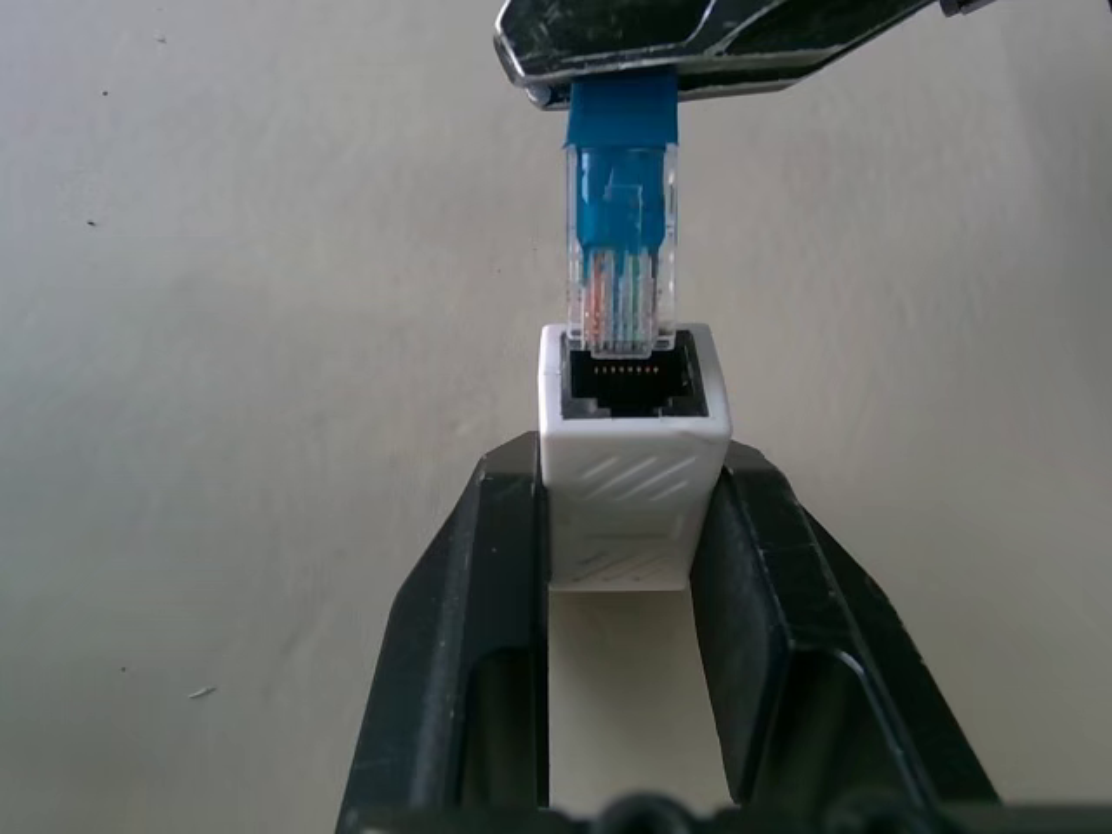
With image rows numbered from the top starting at zero, is the row number of the plug smaller than that of the white coupler?
yes

After turning the picture upside down, would the plug end up nearer the bottom edge than the white coupler?
yes

